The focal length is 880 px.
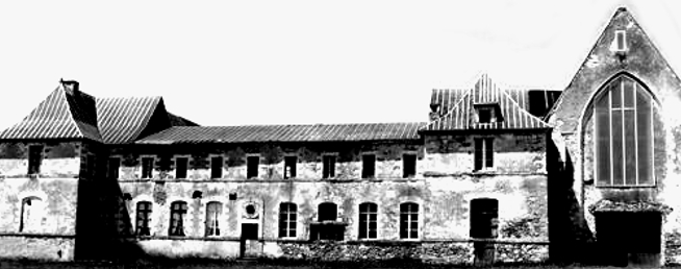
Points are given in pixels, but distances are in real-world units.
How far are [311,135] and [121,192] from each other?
9113 mm

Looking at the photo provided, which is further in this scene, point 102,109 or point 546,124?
point 102,109

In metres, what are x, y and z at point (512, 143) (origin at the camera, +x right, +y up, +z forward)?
(6.89, -0.35, 35.20)

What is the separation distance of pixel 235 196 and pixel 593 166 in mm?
15341

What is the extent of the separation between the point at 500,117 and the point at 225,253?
43.2 feet

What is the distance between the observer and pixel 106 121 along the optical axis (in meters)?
42.3

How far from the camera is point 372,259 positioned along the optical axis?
36.7 m

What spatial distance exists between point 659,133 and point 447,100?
9.25 m

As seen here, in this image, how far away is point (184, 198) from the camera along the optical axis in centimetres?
3922

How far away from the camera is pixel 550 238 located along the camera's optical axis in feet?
116

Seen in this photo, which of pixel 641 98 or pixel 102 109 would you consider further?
pixel 102 109

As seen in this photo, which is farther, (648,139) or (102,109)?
(102,109)

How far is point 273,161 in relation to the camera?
38733 mm

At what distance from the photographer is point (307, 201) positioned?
38093 mm

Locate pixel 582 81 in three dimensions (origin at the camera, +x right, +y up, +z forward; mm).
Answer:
(10252, 2228, 37351)

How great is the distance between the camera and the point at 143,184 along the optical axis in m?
39.6

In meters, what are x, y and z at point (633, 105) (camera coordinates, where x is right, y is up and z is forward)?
(12.20, 1.19, 36.78)

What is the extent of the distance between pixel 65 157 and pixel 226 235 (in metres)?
7.95

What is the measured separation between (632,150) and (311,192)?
44.3 feet

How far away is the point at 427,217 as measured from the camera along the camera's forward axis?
35.7 metres

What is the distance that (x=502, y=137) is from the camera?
3535 centimetres
